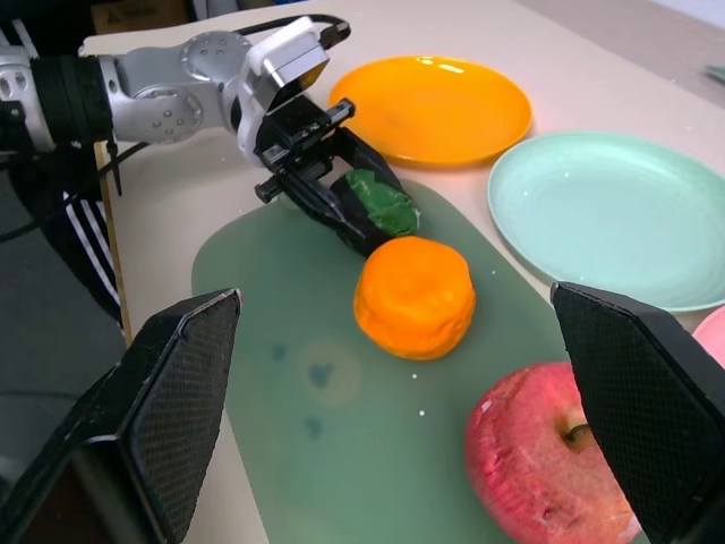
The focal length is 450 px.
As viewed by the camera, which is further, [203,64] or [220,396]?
[203,64]

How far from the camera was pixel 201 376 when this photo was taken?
77 mm

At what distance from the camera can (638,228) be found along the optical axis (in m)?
0.345

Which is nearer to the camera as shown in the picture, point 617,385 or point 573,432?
point 617,385

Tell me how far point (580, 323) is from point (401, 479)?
174 millimetres

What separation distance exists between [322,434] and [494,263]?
6.73 inches

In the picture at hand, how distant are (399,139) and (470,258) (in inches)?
6.23

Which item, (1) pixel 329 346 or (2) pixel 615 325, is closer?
(2) pixel 615 325

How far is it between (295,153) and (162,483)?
25.9cm

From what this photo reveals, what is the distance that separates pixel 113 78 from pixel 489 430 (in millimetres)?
316

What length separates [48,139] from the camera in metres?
0.299

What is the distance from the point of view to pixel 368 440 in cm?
24.4

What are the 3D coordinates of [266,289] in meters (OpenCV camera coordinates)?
(-0.062, 0.013, 0.310)

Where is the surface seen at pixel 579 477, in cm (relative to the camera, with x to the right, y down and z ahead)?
(8.4, 7.8, 16.8)

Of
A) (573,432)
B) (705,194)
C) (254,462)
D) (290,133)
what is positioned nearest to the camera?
(573,432)

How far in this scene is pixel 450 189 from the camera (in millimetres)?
380

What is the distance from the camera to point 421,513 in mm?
220

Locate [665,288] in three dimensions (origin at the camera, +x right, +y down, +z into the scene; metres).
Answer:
(0.209, 0.012, 0.300)

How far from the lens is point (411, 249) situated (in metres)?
0.258

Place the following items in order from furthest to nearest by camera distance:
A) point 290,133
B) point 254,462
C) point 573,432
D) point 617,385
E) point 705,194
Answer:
1. point 705,194
2. point 290,133
3. point 254,462
4. point 573,432
5. point 617,385

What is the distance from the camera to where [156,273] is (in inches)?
12.72

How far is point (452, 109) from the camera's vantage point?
0.462 m

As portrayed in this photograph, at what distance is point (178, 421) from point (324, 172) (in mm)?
277
